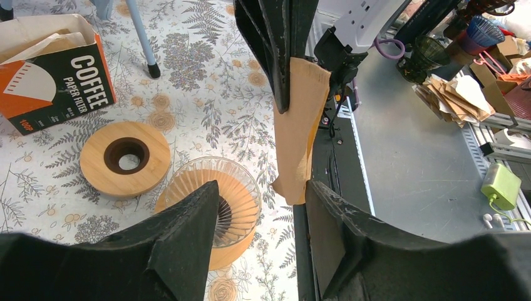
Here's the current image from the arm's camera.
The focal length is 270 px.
- jaw tips to the orange coffee filter box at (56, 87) forward along the tool axis (cm): 21
- the orange coffee filter box L-R distance from jaws (cm; positive means left): 28
